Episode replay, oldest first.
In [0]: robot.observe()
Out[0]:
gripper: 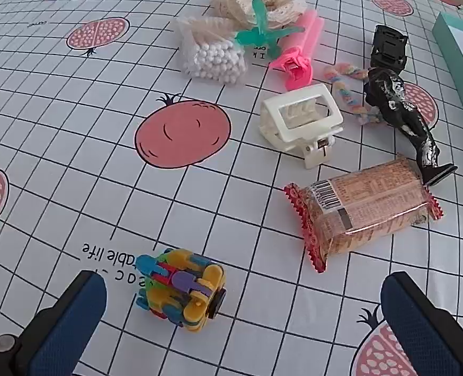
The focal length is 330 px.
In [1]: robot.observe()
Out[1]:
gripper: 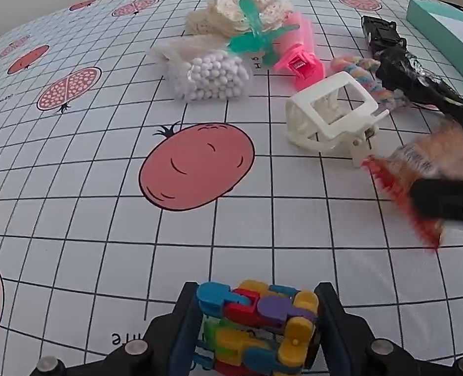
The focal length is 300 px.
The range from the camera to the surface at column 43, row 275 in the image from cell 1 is 14 centimeters.
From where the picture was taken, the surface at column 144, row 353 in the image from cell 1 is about 7 centimeters away.
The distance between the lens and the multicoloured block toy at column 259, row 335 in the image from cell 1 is 9 centimeters.
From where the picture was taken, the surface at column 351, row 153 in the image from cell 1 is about 17 centimeters away.
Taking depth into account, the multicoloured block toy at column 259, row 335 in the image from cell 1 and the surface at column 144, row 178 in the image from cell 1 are 11 centimeters apart.
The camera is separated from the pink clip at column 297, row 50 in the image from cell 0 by 23 centimeters.
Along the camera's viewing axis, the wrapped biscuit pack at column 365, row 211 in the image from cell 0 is 17 centimeters out.
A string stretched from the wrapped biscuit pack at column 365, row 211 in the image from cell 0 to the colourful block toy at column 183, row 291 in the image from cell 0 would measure 11 centimeters.
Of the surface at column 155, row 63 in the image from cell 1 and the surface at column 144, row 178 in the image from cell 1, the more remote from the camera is the surface at column 155, row 63 in the image from cell 1.
